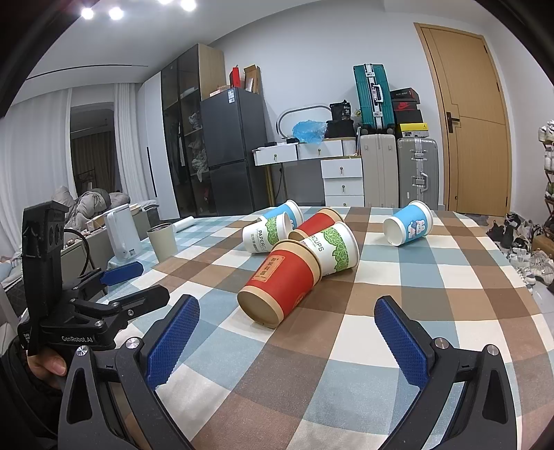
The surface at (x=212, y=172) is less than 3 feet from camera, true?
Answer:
no
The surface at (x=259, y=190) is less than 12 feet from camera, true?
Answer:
yes
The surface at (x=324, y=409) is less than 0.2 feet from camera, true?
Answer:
no
